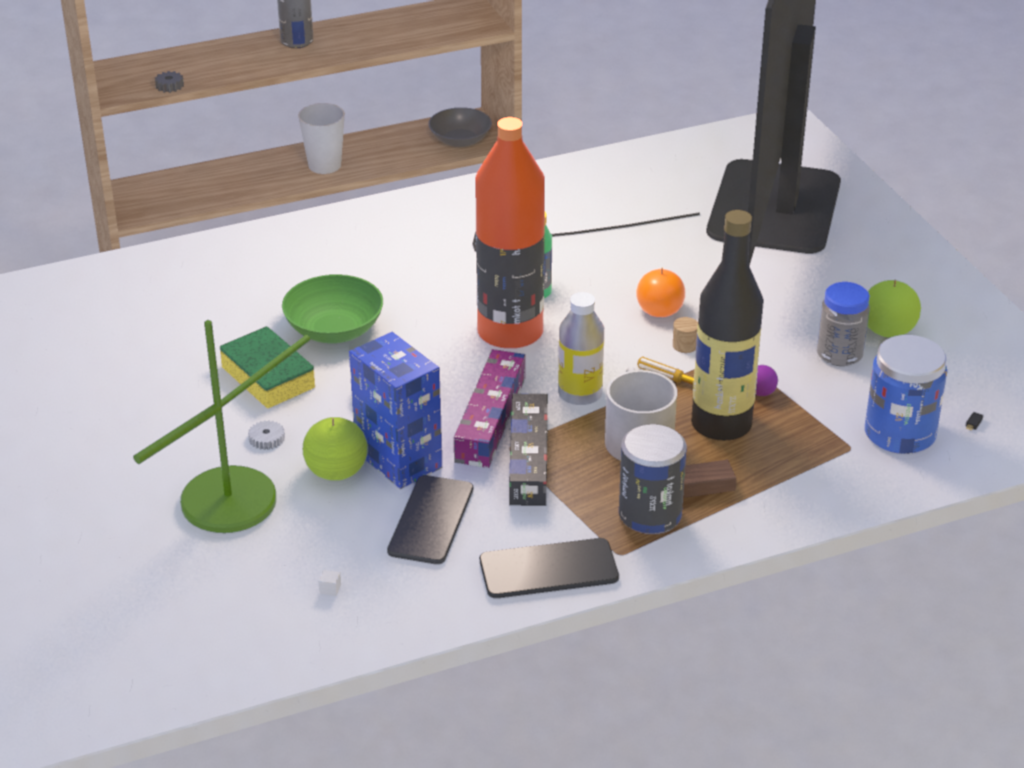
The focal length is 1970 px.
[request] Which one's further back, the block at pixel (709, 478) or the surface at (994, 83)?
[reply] the surface at (994, 83)
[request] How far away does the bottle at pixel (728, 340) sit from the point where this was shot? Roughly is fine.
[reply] 8 ft
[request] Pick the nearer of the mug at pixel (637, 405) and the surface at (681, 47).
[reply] the mug at pixel (637, 405)
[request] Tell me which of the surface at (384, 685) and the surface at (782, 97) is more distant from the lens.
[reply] the surface at (782, 97)
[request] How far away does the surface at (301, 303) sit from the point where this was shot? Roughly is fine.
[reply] 9 ft
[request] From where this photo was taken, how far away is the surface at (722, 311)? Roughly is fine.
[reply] 8 ft
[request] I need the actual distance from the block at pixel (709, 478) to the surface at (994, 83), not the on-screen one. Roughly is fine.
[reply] 8 ft
